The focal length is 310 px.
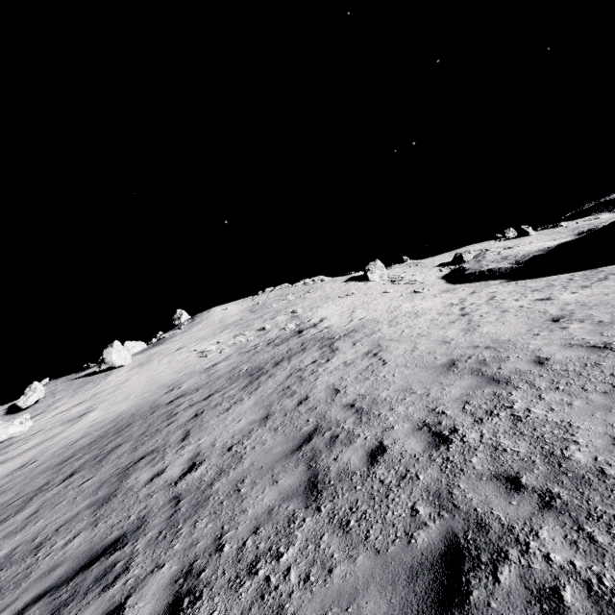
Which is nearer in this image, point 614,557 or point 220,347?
point 614,557

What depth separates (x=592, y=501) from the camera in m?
2.87

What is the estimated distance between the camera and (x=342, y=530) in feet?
12.3

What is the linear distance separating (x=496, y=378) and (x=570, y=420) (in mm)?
2093

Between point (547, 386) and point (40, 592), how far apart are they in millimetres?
8977

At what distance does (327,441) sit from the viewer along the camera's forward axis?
611 cm

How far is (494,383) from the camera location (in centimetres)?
604

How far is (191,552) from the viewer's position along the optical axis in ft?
14.5

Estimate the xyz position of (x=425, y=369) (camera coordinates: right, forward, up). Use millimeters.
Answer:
(3137, 8195, -1652)

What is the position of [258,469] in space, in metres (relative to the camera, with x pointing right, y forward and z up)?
(-0.96, 6.07, -3.20)

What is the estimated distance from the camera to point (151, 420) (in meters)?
12.9

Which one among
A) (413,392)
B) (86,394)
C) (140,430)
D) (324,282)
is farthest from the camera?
(324,282)

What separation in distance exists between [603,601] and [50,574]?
7.71 metres

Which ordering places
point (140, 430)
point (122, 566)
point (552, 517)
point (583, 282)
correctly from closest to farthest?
point (552, 517) → point (122, 566) → point (140, 430) → point (583, 282)

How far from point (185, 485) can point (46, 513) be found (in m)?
4.60

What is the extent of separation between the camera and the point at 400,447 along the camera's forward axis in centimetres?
498

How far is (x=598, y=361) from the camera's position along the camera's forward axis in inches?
219

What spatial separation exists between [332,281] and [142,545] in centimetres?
4768

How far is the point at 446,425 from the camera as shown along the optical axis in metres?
5.13

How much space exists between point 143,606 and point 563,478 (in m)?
5.10

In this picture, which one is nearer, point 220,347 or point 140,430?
point 140,430

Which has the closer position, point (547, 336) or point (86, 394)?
point (547, 336)

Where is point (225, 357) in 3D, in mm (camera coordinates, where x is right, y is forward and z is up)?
(-6175, 23109, -3791)
